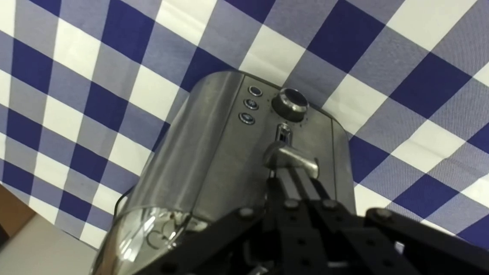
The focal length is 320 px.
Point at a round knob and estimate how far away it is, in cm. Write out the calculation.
Location: (289, 102)
Edge pixels: (277, 95), (304, 113)
Size in pixels = √((304 - 277)² + (113 - 95)²) = 32 px
Physical size ≈ 2.5 cm
Depth = focal length · physical size / size in pixels = 320 · 2.5 / 32 = 25.0 cm
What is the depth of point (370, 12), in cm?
23.4
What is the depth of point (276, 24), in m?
0.251
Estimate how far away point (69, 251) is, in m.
0.815
